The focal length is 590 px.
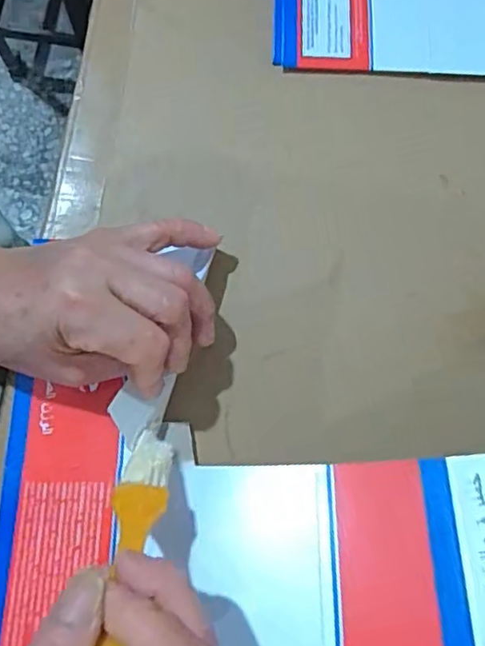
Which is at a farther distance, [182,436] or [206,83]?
[206,83]

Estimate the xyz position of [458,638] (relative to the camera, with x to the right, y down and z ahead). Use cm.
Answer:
(8.2, 11.7, 24.7)

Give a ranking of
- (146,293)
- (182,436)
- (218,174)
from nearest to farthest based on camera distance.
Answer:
(146,293), (182,436), (218,174)

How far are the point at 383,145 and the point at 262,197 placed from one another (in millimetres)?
80

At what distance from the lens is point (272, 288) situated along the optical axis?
317 millimetres

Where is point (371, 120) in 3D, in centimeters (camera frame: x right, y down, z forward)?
(7.7, -12.3, 34.1)

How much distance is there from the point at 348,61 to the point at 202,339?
19.0 cm

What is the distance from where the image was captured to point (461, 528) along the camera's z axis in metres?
0.26

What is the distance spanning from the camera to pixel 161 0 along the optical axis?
1.138 ft

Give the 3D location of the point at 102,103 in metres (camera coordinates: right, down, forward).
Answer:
(-0.082, -0.131, 0.333)

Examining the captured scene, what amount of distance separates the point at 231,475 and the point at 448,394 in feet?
0.38

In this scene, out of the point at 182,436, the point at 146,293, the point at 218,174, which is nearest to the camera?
the point at 146,293

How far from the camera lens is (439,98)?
34.0 cm

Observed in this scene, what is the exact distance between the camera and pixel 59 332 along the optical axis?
243 millimetres

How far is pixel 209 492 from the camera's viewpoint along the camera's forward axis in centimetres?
29.3

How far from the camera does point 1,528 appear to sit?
0.948ft

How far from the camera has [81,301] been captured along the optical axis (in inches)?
9.31

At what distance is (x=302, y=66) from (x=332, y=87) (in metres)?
0.02

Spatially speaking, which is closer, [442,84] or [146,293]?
[146,293]

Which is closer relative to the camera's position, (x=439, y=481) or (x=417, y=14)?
(x=439, y=481)

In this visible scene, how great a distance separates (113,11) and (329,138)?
15.4 cm

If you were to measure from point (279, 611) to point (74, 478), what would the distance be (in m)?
0.11

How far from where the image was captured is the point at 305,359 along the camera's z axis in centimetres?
31.2
